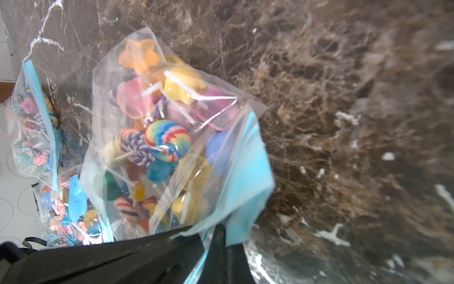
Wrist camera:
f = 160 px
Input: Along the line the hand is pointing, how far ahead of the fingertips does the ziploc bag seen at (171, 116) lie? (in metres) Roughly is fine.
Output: 0.03
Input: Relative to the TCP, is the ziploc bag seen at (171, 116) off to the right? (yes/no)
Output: No
